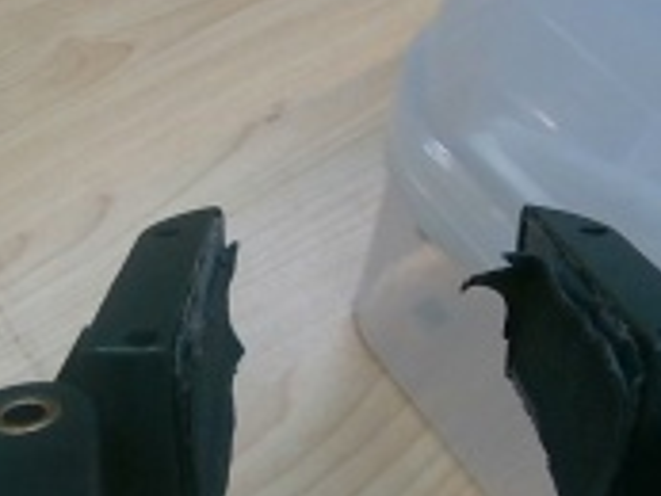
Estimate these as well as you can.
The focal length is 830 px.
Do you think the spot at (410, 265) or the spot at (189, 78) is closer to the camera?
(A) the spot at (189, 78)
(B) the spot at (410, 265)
(B)
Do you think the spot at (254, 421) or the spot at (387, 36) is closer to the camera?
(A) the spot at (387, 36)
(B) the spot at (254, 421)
(B)
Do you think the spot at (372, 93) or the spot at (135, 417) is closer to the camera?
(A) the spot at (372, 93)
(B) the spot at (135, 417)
(B)
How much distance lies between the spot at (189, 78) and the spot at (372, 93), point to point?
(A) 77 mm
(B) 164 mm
(A)
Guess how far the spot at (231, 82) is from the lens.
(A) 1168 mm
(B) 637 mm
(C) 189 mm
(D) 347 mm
(D)
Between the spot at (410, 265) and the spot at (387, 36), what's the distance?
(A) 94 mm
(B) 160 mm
(B)
